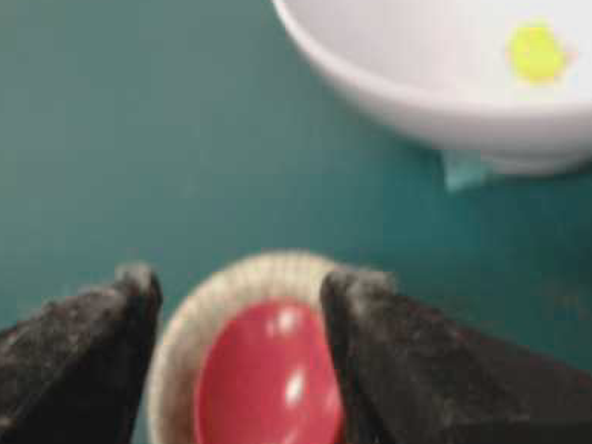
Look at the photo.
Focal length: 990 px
In the depth comparison of the red-pink spoon at (267, 417) and the tiny yellow hexagonal prism block at (533, 52), the closer one is the red-pink spoon.
The distance between the lens and the white bowl at (415, 20) is 13.4 inches.
The tiny yellow hexagonal prism block at (533, 52) is roughly 0.6 inches across.
